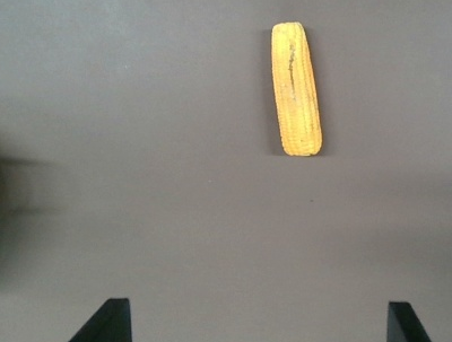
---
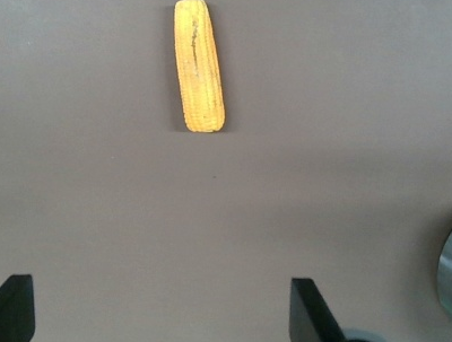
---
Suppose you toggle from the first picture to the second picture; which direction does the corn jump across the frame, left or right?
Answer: left
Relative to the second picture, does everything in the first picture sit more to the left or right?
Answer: right
